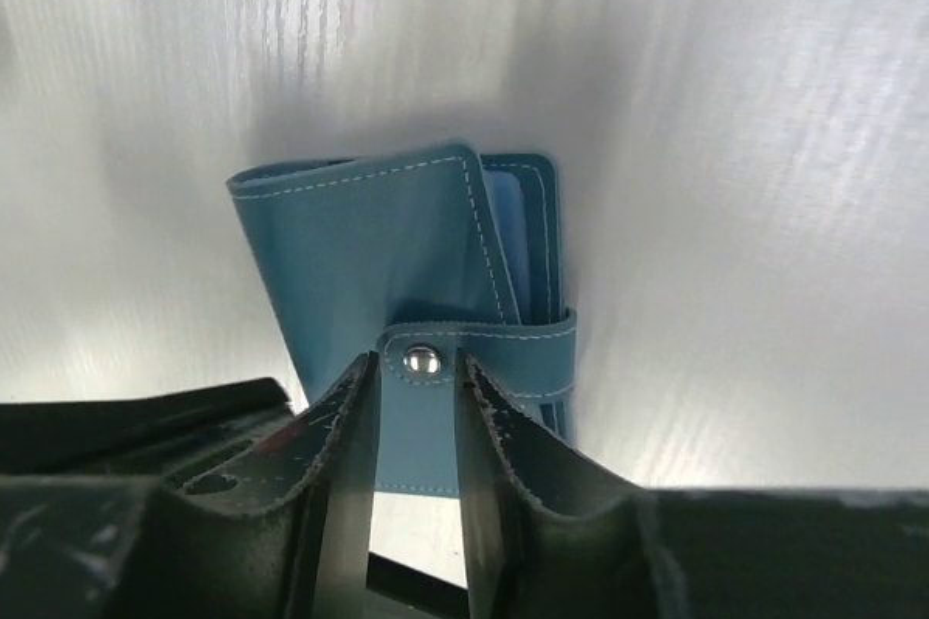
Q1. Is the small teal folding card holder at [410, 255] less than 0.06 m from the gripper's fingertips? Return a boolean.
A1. True

